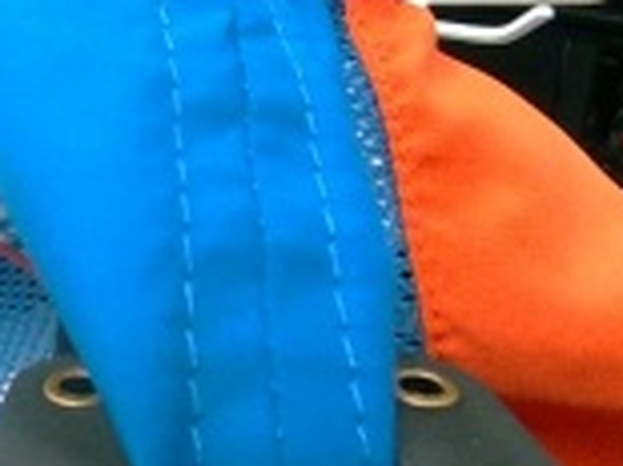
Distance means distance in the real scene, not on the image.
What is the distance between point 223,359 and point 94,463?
13 millimetres

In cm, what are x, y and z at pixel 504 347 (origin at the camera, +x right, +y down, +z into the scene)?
(2.2, 1.3, 10.9)

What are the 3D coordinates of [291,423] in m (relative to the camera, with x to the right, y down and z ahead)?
(-0.002, 0.015, 0.071)

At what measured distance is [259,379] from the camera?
72mm

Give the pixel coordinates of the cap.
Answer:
(206,94)

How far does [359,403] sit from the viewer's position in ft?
0.240

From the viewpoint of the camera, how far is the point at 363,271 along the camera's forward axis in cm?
7.7

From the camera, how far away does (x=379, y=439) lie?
0.240ft

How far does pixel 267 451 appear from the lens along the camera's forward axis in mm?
71

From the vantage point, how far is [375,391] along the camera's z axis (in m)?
0.074

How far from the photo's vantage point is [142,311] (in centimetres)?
7.2

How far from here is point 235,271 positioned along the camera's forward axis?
0.242ft
